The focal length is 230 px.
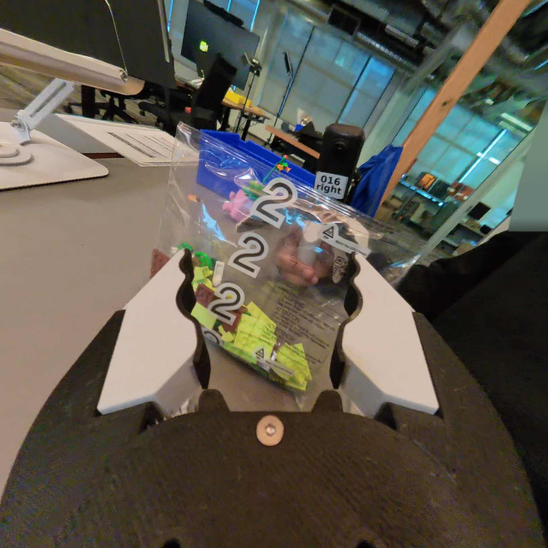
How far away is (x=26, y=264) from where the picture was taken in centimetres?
19.8

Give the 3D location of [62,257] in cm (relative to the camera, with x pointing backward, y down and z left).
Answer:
(-21.9, -1.5, 20.1)

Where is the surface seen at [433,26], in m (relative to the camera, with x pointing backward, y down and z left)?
(-3.468, -3.731, -2.405)

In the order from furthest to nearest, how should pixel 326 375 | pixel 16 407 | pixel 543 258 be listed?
pixel 543 258 → pixel 326 375 → pixel 16 407

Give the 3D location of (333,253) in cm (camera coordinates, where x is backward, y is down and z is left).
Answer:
(-15.1, -1.4, -3.9)

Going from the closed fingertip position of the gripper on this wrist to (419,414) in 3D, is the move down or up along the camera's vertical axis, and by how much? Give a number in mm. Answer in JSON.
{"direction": "down", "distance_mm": 49}

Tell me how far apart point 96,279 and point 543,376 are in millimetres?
440

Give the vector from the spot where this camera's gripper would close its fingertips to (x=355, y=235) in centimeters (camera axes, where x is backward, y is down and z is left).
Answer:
(0.7, -1.0, -5.2)

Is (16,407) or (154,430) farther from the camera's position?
(16,407)

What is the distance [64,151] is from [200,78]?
3.362 m

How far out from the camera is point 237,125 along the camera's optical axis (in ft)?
12.536

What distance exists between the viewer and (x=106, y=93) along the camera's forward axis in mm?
2096

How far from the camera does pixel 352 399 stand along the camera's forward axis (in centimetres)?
7.2

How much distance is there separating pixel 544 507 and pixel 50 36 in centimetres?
61.9

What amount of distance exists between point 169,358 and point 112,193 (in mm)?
367

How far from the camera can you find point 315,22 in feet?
15.656

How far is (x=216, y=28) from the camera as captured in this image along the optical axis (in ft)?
15.177

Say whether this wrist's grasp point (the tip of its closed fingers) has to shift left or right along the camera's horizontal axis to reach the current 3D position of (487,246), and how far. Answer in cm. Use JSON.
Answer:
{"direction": "right", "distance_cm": 34.6}

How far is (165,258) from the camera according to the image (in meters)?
0.196

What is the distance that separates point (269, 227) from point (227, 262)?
4.3 centimetres

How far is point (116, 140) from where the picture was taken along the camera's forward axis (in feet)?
1.613

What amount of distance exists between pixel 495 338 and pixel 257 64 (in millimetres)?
4059

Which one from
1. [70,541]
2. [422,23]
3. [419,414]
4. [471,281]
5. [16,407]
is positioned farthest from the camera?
[422,23]

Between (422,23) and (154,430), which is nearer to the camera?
(154,430)

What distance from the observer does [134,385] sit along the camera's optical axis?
63mm

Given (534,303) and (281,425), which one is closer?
(281,425)

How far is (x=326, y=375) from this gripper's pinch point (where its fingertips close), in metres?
0.163
